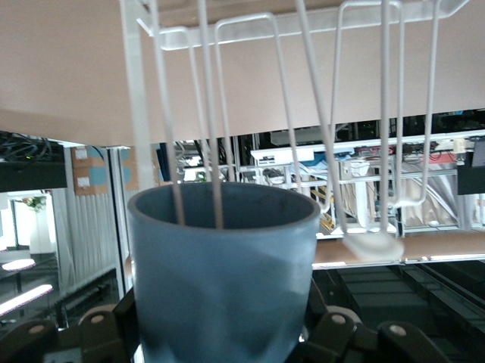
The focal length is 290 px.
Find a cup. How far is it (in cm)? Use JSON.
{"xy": [221, 294], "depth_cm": 11.4}
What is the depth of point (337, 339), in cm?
9.8
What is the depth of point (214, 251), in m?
0.109
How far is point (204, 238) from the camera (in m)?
0.108
